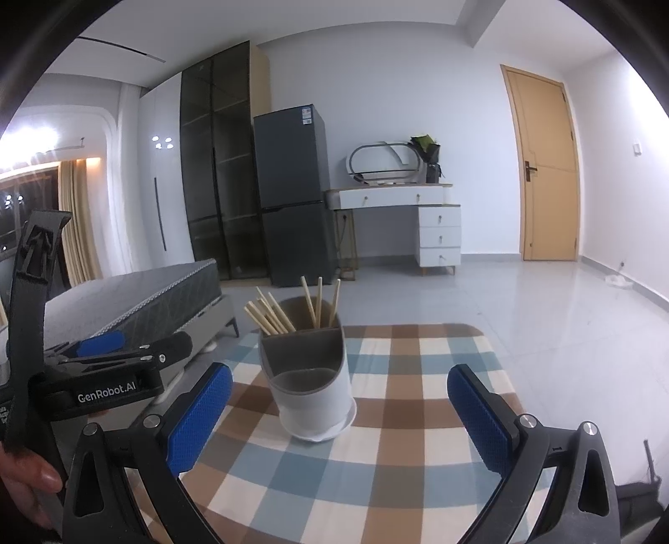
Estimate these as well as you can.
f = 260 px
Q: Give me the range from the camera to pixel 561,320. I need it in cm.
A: 108.4 centimeters.
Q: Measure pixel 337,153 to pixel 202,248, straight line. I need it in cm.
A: The distance is about 151.7 centimeters.
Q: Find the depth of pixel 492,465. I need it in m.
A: 0.063 meters from the camera.
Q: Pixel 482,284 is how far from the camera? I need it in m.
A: It's roughly 1.734 meters from the lens.
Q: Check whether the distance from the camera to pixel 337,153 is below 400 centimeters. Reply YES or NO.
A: YES
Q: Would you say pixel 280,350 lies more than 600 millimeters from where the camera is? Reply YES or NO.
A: NO
